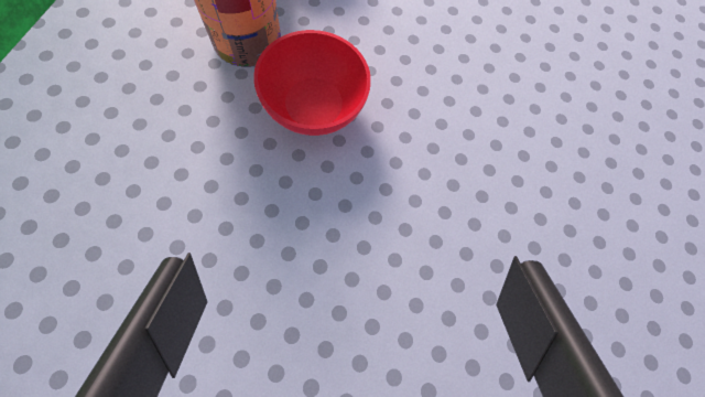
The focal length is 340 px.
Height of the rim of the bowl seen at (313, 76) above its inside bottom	4 cm
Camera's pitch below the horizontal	72 deg
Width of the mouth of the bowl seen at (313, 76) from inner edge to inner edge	9 cm
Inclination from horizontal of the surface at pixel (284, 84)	46 deg
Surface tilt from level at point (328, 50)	71 deg
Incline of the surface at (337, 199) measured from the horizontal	0 deg
